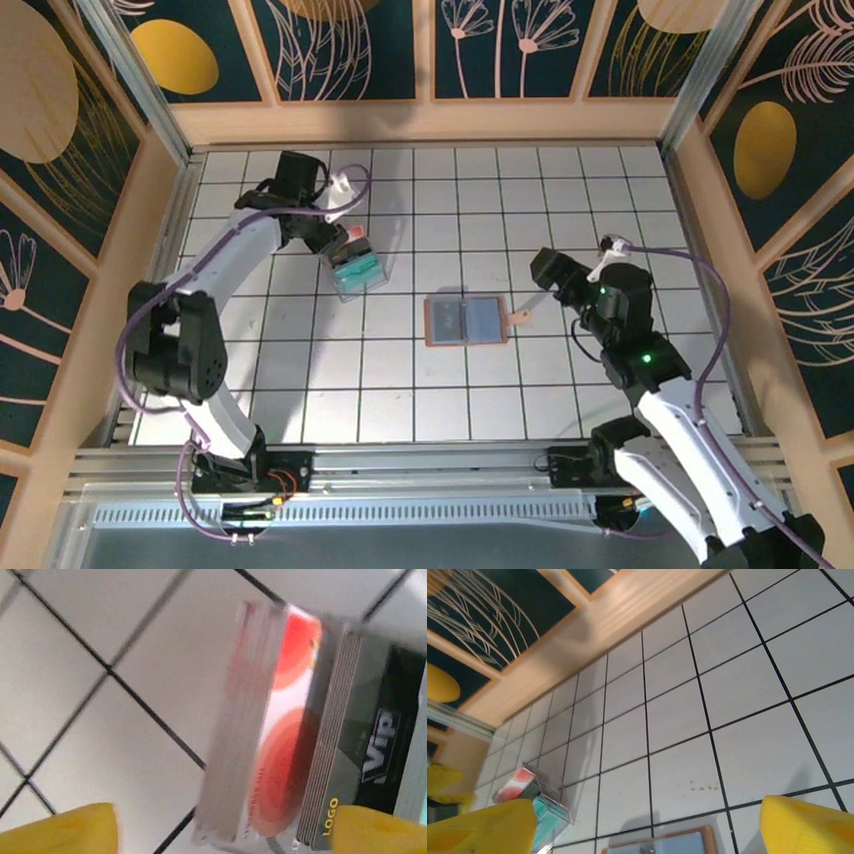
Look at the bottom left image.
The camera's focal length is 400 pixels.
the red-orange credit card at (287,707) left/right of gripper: Right
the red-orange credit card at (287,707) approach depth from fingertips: 6.0 cm
